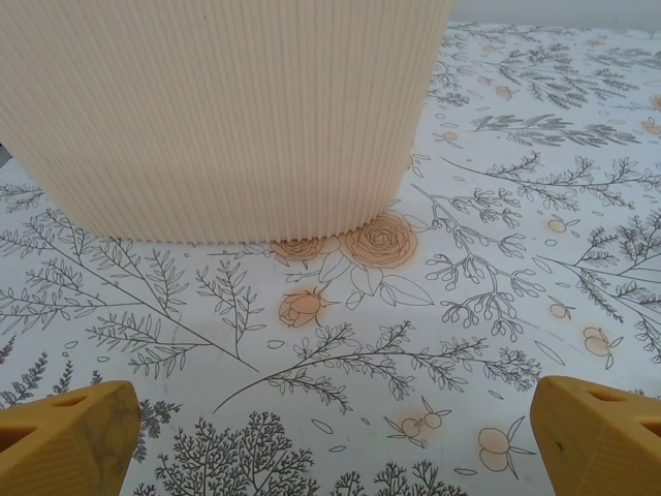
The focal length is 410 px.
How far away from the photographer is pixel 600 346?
0.569ft

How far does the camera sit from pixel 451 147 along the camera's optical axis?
0.850 feet

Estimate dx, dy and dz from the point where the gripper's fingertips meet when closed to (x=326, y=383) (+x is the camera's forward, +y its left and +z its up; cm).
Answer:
(6.9, 0.2, -1.9)

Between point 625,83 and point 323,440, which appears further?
point 625,83

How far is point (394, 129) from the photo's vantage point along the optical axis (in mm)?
166

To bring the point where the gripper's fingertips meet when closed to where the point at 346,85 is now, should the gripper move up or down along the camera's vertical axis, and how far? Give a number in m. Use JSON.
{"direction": "up", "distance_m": 0.092}

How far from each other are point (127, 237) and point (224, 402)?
0.332ft

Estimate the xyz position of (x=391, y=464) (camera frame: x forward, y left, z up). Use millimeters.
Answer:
(144, -24, -77)

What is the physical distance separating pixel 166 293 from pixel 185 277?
0.011 meters

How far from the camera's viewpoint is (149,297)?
0.616 ft

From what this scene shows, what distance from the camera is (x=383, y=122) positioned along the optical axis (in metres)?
0.160

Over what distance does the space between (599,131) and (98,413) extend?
31.9 centimetres

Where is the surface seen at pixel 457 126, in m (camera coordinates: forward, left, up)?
(0.274, -0.088, 0.082)

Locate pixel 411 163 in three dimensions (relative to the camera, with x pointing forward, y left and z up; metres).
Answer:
(0.248, -0.052, 0.052)

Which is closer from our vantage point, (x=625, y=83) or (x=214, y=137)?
(x=214, y=137)

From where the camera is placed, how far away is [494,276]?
19.6cm

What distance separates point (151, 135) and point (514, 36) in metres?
0.345

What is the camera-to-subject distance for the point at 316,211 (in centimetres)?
19.1

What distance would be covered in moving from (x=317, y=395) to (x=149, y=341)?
0.249 ft

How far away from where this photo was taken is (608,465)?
0.069m

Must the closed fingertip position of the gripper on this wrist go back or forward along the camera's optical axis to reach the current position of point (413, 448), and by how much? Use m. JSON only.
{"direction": "forward", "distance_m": 0.054}

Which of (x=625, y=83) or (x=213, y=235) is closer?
(x=213, y=235)

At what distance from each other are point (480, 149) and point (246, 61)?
0.584ft

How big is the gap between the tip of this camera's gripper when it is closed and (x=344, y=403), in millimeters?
70

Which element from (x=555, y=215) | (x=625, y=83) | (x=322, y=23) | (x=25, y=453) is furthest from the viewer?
(x=625, y=83)

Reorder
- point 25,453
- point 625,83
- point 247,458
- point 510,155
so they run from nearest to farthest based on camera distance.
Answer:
1. point 25,453
2. point 247,458
3. point 510,155
4. point 625,83

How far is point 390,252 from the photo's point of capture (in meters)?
0.205
